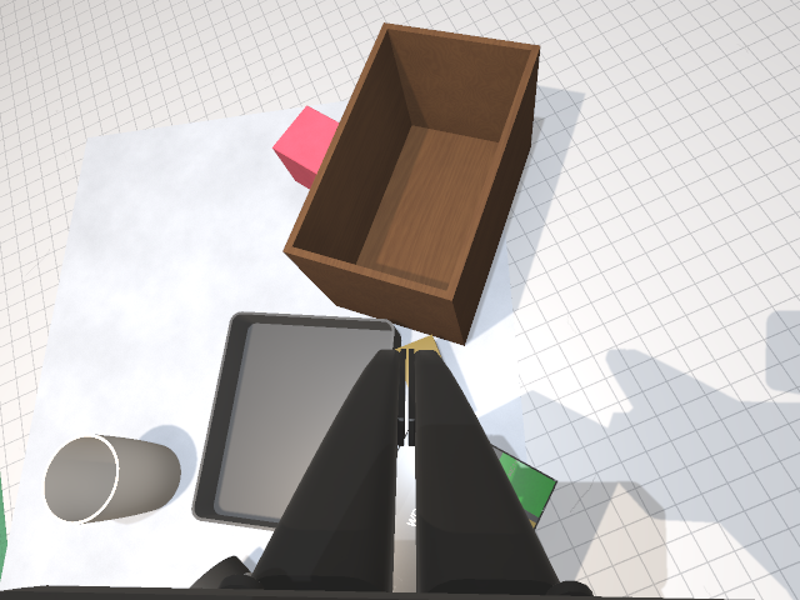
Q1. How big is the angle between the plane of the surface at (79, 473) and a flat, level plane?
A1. 89 degrees.

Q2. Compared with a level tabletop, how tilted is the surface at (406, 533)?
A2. 0 degrees.

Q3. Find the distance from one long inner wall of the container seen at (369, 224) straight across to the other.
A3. 10 centimetres.

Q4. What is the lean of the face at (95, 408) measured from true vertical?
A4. 90 degrees.

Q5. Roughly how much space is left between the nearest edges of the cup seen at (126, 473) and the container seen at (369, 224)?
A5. 16 centimetres.

